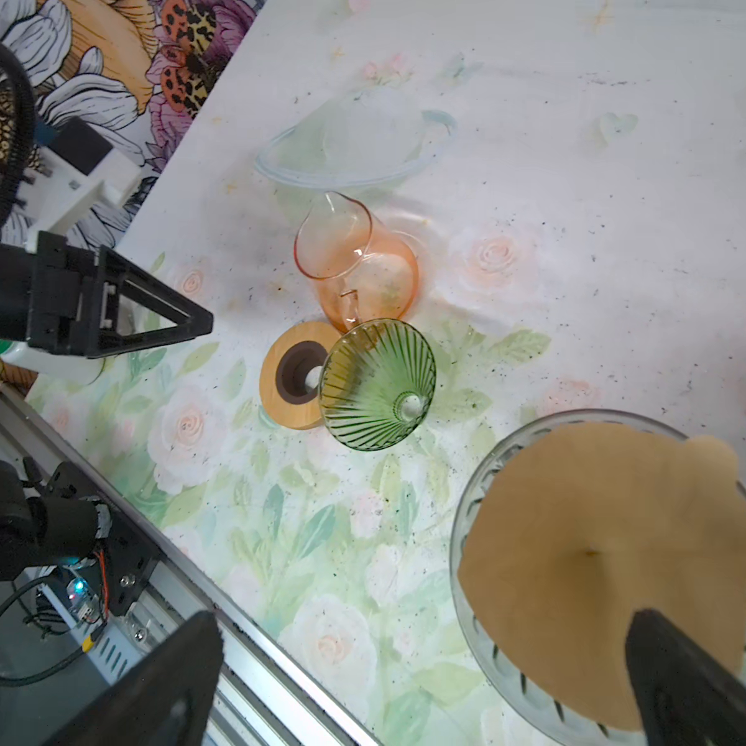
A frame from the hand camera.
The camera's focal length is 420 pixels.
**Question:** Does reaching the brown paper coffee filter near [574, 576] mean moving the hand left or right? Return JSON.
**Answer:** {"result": "right"}

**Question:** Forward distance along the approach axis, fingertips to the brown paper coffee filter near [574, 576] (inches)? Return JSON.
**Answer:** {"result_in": 3.1}

